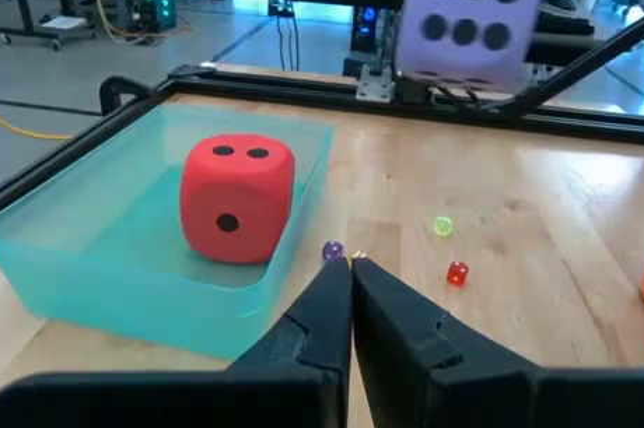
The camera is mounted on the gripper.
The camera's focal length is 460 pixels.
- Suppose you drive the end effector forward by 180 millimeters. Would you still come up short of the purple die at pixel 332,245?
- yes
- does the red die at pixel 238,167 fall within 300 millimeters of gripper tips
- yes
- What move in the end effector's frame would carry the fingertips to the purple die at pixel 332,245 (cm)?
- 1.1 centimeters right; 11.2 centimeters down; 24.1 centimeters forward
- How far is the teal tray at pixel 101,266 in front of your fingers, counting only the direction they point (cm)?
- 13.9 centimeters
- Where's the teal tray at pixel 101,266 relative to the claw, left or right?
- left
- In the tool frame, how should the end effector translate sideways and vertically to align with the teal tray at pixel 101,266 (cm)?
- 13.1 centimeters left; 7.6 centimeters down
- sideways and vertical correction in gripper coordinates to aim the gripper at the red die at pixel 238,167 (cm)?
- 5.9 centimeters left; 3.7 centimeters down
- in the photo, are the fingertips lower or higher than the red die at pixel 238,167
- lower
